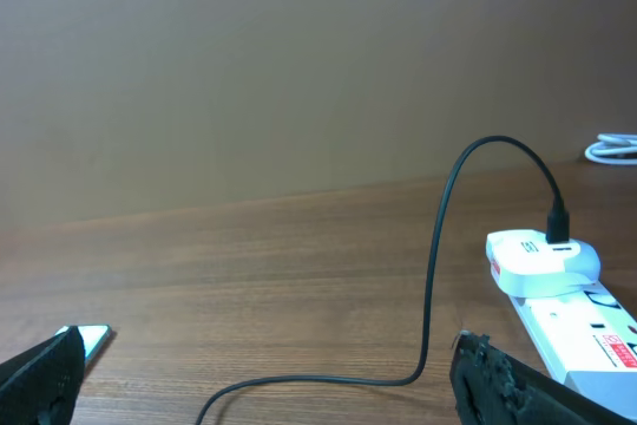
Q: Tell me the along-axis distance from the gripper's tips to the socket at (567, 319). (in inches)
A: To be level with the socket at (567, 319), the gripper must still advance 5.8 in.
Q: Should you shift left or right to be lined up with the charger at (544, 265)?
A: For alignment with the charger at (544, 265), the direction of travel is right.
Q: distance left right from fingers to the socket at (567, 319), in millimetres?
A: To line the gripper up with the socket at (567, 319), it needs to move 215 mm right.
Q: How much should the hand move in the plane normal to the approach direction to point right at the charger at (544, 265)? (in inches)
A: The alignment correction needed for the charger at (544, 265) in the gripper's own frame is 8.2 in right and 3.4 in down.
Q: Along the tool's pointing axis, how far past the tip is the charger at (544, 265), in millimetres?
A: Depth-wise, along the approach, the charger at (544, 265) lies in front of the fingers by 174 mm.
